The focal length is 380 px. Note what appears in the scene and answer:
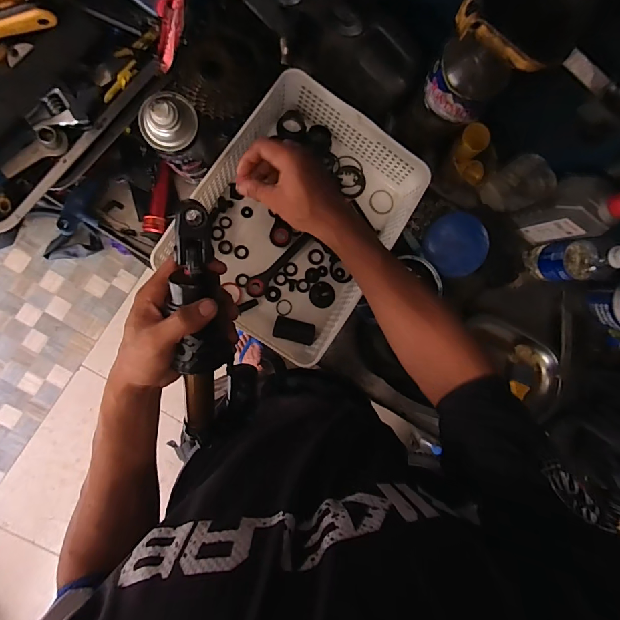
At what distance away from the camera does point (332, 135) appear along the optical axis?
56.4cm

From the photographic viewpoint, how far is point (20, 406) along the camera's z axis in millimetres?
1317

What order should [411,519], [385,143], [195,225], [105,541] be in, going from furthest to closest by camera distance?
[385,143] → [105,541] → [195,225] → [411,519]

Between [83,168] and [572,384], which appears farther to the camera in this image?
[572,384]

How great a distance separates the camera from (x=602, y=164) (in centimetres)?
49.3

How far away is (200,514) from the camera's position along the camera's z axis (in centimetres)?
28.6

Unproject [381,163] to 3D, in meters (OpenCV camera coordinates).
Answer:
(0.106, -0.219, 0.565)

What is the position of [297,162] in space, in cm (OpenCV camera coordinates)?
(-1.3, -15.5, 39.7)

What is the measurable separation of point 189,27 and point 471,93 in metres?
0.392

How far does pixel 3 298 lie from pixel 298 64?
4.324 ft

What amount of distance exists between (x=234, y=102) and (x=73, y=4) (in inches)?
8.16

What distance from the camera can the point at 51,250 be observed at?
129.2 cm

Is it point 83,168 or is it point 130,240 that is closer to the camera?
point 83,168

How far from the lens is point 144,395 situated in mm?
363

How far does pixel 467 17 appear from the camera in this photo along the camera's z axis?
311 millimetres

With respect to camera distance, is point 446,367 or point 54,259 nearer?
point 446,367

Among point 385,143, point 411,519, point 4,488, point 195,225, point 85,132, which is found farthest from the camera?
point 4,488

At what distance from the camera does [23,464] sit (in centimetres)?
132.7

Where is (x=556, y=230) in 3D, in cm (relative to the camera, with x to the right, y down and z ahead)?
(37.2, -11.9, 57.1)

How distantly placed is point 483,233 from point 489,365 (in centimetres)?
29.2

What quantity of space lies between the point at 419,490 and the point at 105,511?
295mm

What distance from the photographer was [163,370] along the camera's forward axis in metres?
0.345

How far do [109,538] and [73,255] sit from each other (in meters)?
1.199
